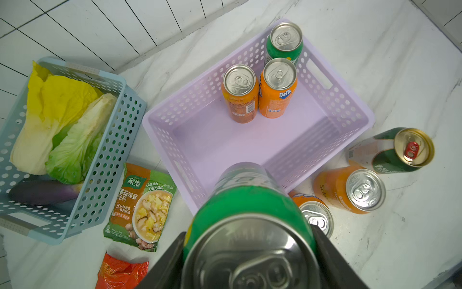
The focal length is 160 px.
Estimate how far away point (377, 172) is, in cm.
28.3
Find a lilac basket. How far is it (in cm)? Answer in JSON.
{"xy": [225, 140], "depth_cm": 35.9}
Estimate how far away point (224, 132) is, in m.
0.362
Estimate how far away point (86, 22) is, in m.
0.319
